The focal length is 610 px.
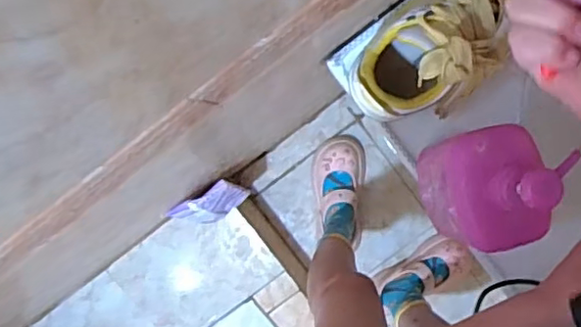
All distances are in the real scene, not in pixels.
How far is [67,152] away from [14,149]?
5.9cm

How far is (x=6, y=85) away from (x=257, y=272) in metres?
1.063

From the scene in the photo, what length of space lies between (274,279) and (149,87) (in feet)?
3.064

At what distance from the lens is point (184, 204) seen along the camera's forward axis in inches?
44.07

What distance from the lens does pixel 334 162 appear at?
129.1cm

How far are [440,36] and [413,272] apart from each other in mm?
830

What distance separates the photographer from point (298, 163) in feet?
4.490

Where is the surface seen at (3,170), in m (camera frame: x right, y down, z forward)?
(-0.131, 0.004, 0.301)

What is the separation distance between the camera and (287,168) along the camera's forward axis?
1.372 meters

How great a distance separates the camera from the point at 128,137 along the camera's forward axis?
402 mm

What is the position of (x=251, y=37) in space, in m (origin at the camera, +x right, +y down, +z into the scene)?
(-0.022, -0.078, 0.389)

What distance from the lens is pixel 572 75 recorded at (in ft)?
0.873

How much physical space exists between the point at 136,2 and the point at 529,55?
6.73 inches

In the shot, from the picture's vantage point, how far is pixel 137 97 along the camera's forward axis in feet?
1.139

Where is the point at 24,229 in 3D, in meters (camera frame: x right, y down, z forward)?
(-0.182, 0.047, 0.447)

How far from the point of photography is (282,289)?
4.015 feet

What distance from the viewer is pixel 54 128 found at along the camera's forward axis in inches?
11.75
